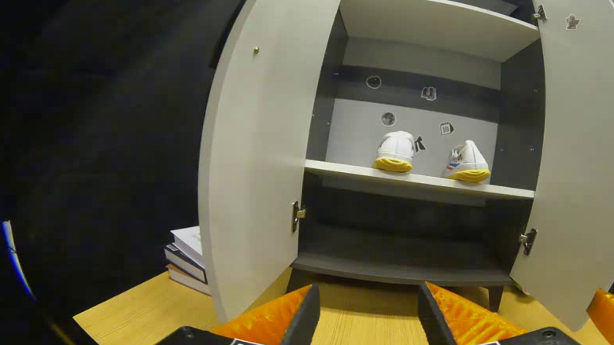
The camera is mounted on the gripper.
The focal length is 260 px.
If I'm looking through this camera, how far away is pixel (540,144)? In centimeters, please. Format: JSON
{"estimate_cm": 32.5}
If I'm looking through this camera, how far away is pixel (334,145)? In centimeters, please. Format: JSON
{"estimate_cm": 70.2}
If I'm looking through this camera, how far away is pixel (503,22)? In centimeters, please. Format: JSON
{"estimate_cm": 32.5}
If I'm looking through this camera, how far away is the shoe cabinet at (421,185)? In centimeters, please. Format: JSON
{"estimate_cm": 41.1}
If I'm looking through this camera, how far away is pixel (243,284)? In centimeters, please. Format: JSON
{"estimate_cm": 27.1}
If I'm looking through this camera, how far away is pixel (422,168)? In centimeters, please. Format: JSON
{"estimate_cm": 63.5}
